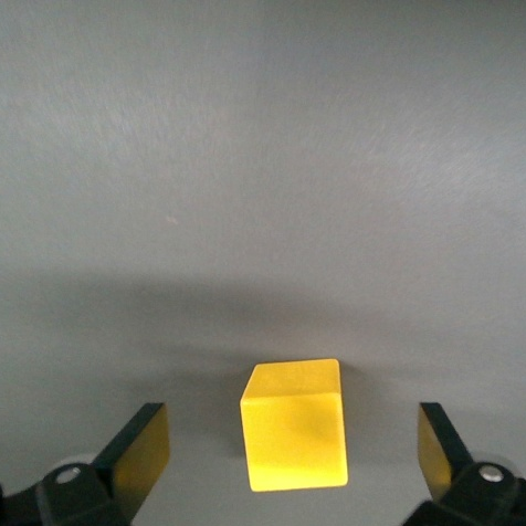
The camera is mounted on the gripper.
> In this image, is the block at (293, 425) narrower than 0.02 m?
No.
